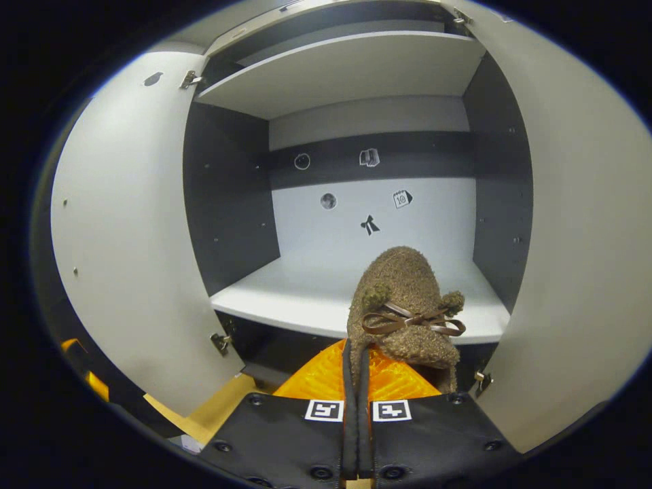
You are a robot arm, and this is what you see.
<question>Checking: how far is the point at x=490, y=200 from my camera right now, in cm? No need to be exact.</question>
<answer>Roughly 28 centimetres from the viewpoint.</answer>
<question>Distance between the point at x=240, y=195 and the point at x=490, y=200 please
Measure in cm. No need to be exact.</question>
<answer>50 centimetres</answer>
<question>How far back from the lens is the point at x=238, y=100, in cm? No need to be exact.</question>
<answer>The camera is 34 centimetres from the point at x=238, y=100.</answer>
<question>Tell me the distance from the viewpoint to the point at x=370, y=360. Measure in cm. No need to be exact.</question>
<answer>Somewhere near 10 centimetres.</answer>
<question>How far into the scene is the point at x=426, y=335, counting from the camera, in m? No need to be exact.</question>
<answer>Its depth is about 0.10 metres.</answer>
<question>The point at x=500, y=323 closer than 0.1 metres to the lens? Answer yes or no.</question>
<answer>no</answer>
